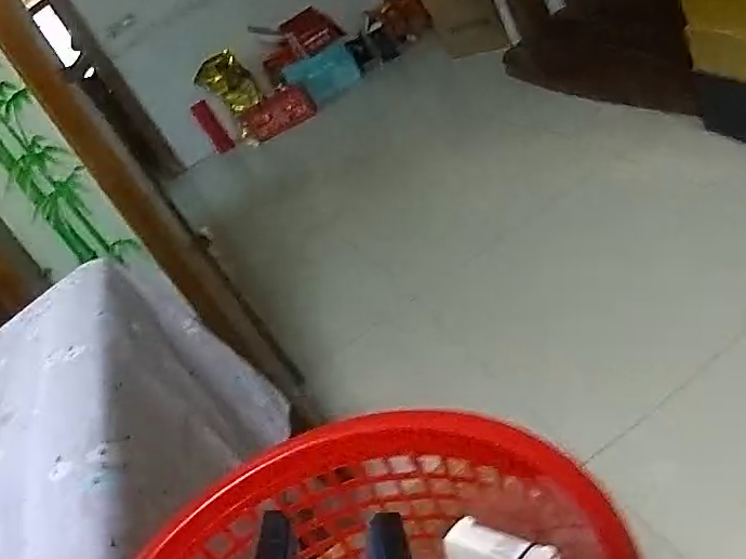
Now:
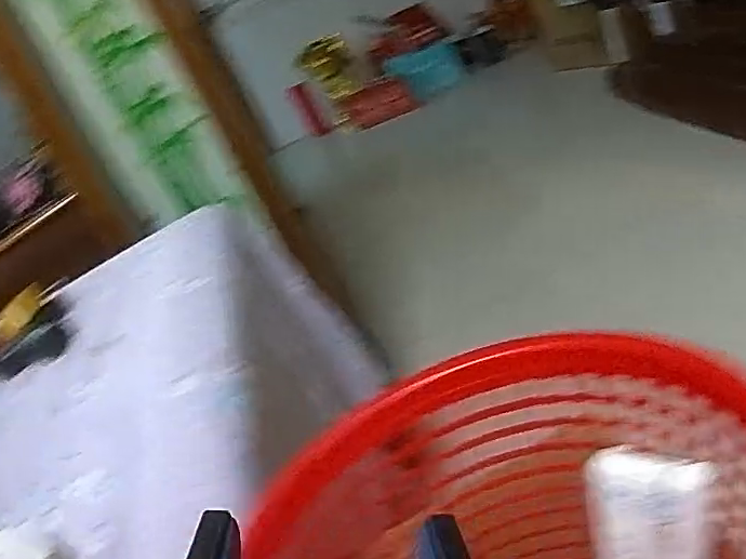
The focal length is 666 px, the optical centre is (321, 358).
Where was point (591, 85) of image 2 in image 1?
[490, 70]
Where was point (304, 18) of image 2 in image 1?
[198, 35]
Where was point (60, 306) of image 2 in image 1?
out of view
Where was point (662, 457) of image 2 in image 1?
[505, 527]
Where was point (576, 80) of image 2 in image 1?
[474, 66]
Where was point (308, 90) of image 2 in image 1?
[209, 106]
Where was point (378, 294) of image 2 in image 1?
[294, 308]
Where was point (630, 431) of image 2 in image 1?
[472, 501]
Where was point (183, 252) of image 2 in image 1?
[66, 316]
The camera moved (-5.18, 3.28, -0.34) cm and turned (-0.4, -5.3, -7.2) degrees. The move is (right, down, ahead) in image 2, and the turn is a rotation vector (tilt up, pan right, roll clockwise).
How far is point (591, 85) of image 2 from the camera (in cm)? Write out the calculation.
In image 1: (490, 70)
Lens distortion: too large to triangulate
Estimated depth: about 286.2 cm
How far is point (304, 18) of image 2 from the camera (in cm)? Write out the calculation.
In image 1: (198, 35)
Lens distortion: too large to triangulate
Estimated depth: about 400.2 cm
